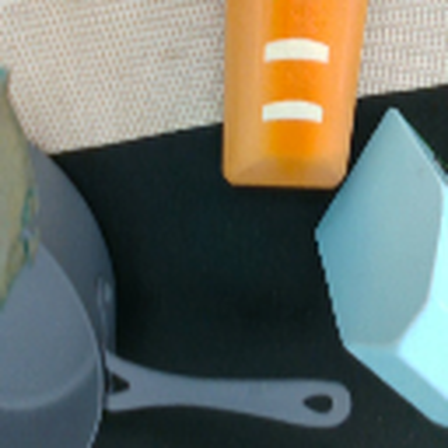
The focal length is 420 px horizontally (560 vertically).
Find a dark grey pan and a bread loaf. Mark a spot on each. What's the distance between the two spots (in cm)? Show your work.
Dark grey pan: at (43, 341), depth: about 19.7 cm
Bread loaf: at (295, 89), depth: about 14.5 cm
Gap across the image: about 13.0 cm
Depth gap = 19.7 - 14.5 = 5.2 cm
Straight-line distance = sqrt(gap across the image^2 + depth gap^2) = sqrt(13.0^2 + 5.2^2) = 14.0 cm
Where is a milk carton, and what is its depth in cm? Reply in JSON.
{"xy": [393, 264], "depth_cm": 14.1}
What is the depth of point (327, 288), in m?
0.196
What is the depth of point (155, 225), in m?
0.185
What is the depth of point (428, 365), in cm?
13.1
